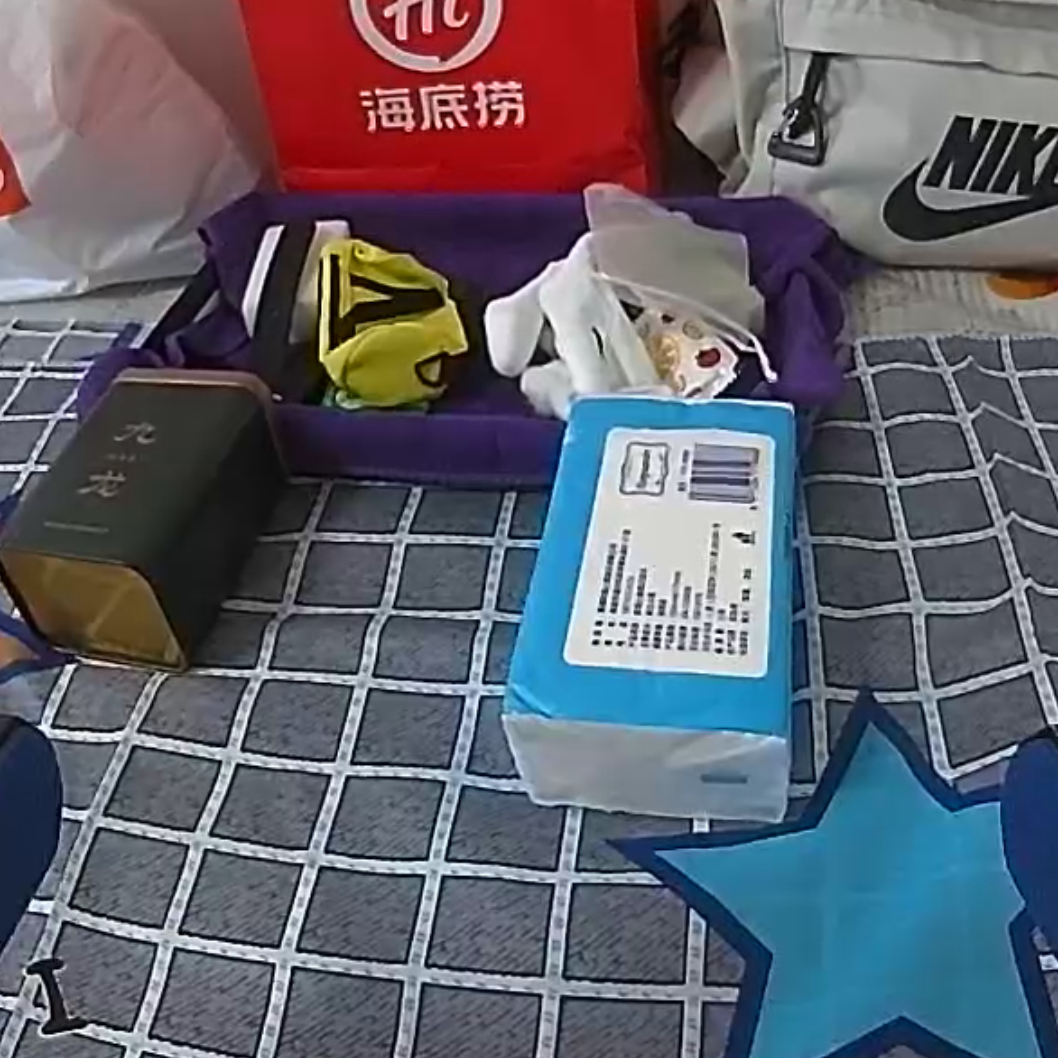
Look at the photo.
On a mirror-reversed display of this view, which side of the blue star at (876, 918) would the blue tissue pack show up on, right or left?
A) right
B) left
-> A
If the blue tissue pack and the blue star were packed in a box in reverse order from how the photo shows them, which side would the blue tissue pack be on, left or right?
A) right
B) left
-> A
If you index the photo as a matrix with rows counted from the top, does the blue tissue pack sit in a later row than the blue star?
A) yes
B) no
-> B
